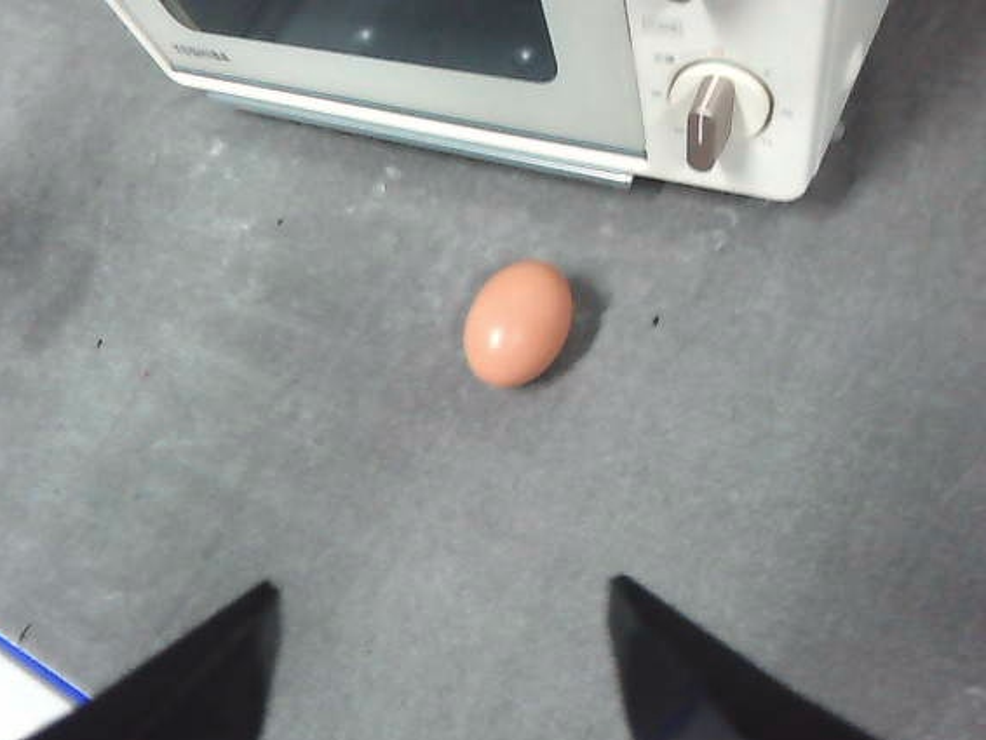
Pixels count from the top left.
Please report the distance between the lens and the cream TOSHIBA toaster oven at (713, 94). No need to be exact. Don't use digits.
Twenty-seven centimetres
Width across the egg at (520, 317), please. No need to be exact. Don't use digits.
Four centimetres
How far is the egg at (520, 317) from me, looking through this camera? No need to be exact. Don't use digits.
Thirty-two centimetres
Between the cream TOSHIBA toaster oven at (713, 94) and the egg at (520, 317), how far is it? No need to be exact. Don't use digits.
Eleven centimetres
